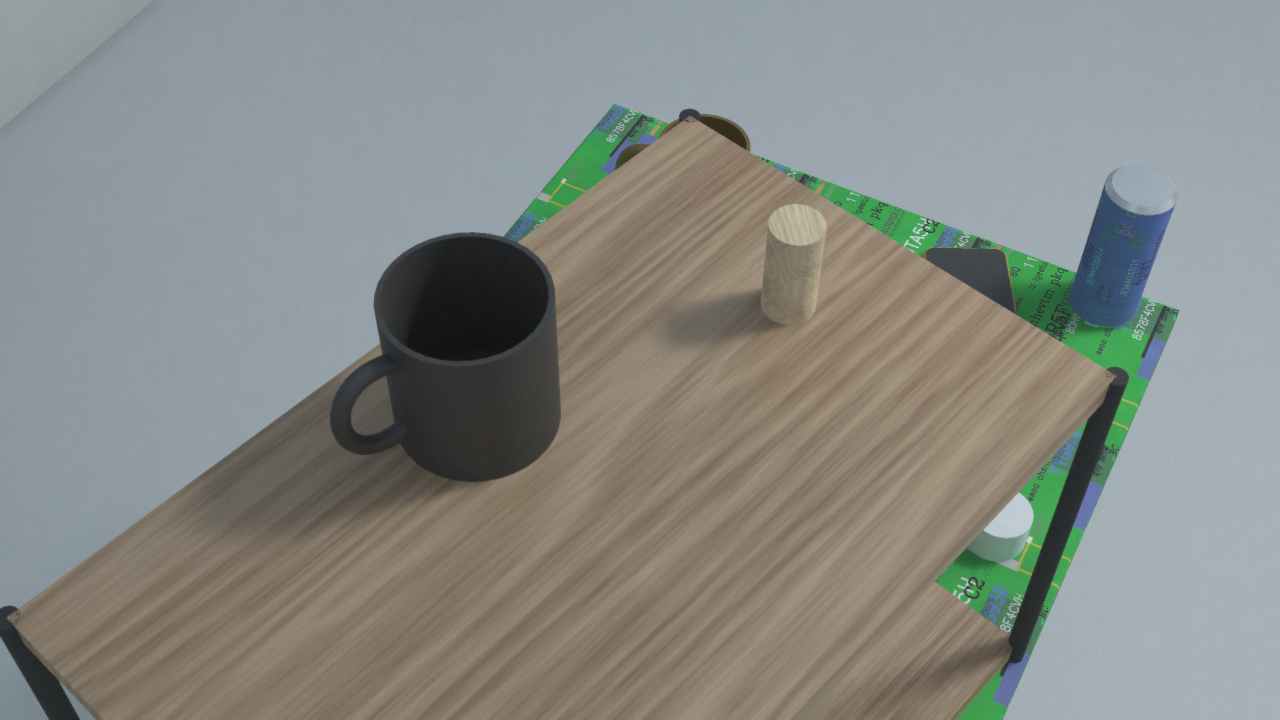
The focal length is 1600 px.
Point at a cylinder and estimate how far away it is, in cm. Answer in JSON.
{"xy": [792, 263], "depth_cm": 83.9}
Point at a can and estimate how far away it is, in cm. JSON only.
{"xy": [1122, 245], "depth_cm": 119.8}
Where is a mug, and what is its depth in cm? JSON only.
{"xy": [462, 321], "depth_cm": 83.8}
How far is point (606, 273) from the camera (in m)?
0.900
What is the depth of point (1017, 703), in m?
2.011
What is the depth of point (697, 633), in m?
0.752
